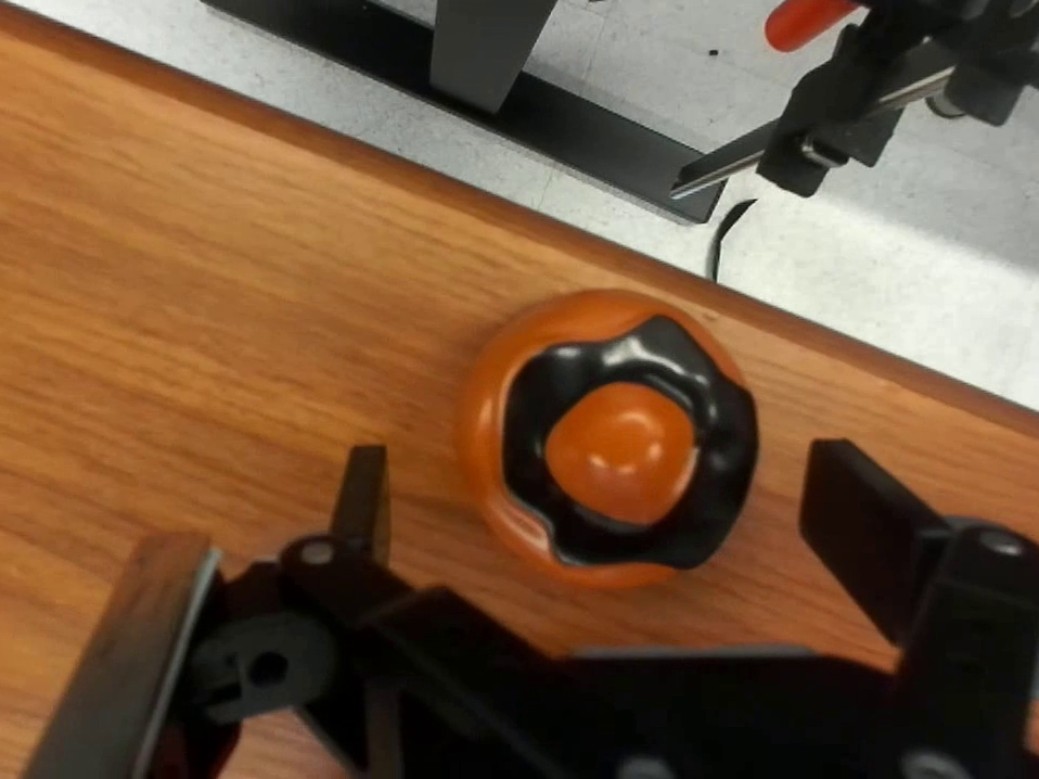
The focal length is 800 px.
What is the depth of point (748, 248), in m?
1.009
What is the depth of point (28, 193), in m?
0.182
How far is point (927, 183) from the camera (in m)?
1.013
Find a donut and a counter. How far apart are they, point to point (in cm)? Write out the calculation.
Donut: pixel (610, 441), depth ≈ 17.0 cm
Counter: pixel (91, 268), depth ≈ 18.4 cm
Difference across the image ≈ 12.4 cm
Depth difference = 18.4 − 17.0 = 1.4 cm
Total distance = √(difference across the image² + depth difference²) = √(12.4² + 1.4²) = 12.5 cm
